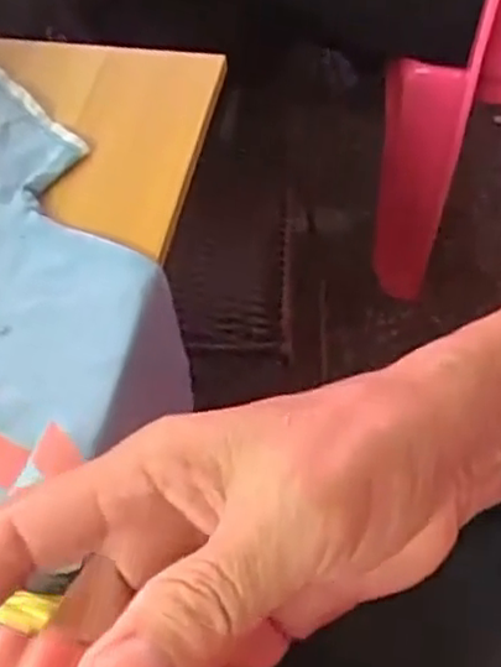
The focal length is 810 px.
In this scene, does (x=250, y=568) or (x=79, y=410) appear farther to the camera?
(x=79, y=410)

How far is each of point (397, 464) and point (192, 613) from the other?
0.064m

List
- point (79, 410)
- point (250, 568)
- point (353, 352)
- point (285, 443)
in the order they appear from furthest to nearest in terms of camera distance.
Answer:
1. point (353, 352)
2. point (79, 410)
3. point (285, 443)
4. point (250, 568)

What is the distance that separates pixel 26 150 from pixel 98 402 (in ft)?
0.557

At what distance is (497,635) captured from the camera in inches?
19.22

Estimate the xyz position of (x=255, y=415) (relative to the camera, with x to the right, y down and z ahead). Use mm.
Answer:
(1, 22, 219)

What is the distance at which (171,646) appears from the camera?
17.5 cm

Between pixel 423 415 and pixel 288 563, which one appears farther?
pixel 423 415

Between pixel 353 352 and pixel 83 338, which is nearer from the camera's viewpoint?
pixel 83 338

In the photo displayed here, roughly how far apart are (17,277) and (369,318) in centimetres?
70.8

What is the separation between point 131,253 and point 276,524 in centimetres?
23.4

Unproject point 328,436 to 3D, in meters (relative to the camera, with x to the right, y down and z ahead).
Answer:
(0.020, 0.026, 0.209)

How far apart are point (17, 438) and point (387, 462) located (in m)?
0.192

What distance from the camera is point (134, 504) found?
0.209 metres

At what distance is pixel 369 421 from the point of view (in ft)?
0.696

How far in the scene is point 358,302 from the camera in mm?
1048

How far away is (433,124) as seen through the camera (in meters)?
0.890

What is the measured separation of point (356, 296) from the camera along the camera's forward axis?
41.12 inches

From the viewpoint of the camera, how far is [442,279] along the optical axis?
102.6 centimetres

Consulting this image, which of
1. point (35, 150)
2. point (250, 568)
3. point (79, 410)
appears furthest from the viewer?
point (35, 150)

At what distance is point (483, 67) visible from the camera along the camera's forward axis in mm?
770

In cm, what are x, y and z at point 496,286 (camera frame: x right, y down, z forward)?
(31.5, -6.1, 103.6)

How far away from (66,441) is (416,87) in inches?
26.26
